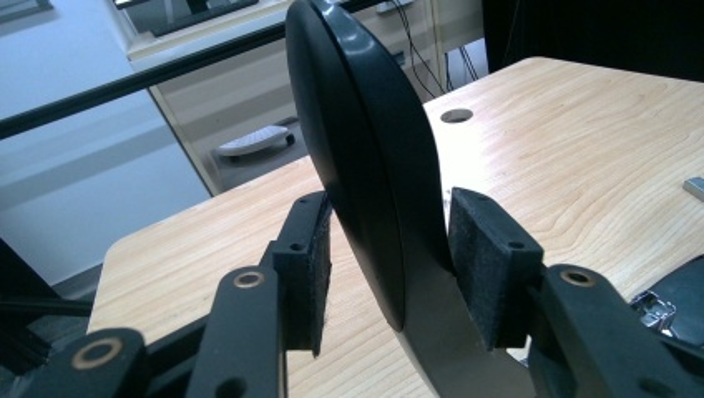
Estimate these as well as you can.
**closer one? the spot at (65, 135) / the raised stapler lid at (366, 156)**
raised stapler lid at (366, 156)

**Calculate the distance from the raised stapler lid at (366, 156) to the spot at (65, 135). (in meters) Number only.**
1.433

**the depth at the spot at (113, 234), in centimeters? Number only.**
135.2

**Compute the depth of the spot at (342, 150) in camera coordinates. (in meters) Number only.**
0.078

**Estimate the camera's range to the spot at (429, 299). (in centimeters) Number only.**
9.2

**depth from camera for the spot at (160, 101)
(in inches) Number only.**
49.9

